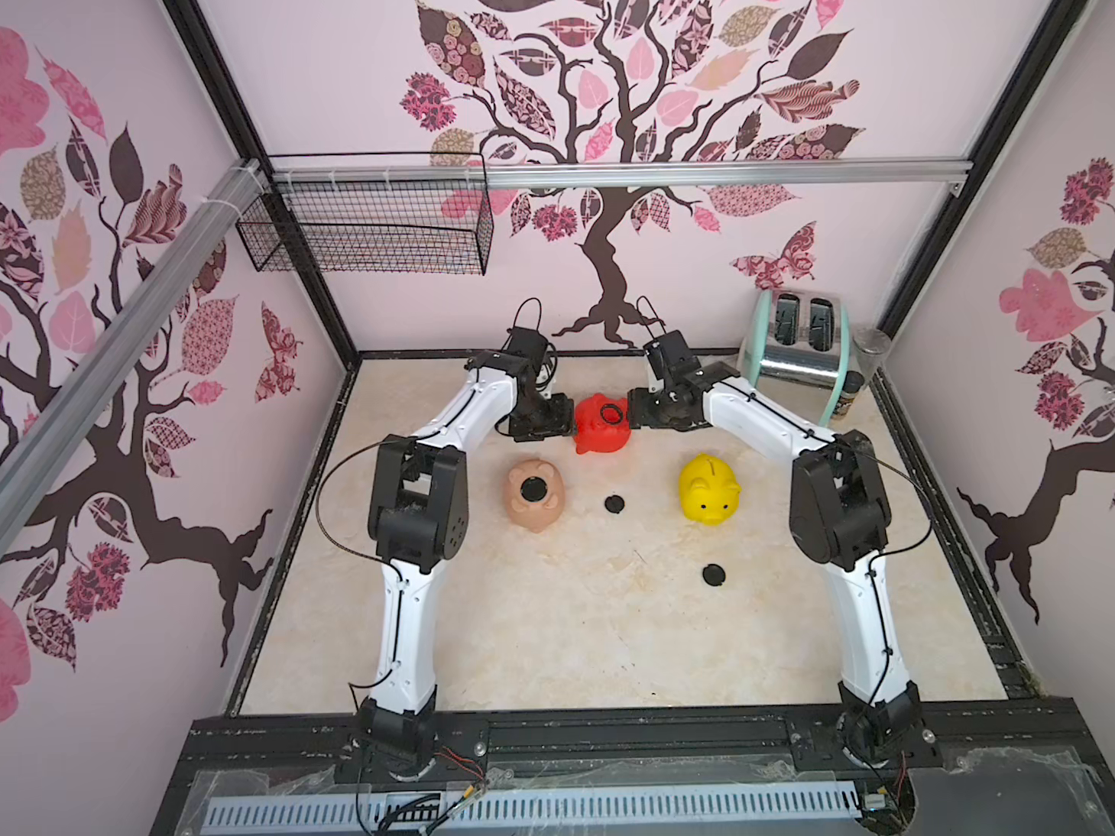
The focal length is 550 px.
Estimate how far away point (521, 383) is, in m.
0.768
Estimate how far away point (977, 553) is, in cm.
98.0
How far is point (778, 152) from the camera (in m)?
0.947
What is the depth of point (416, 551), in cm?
59.7
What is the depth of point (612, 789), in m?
0.728
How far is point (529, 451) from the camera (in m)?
1.073
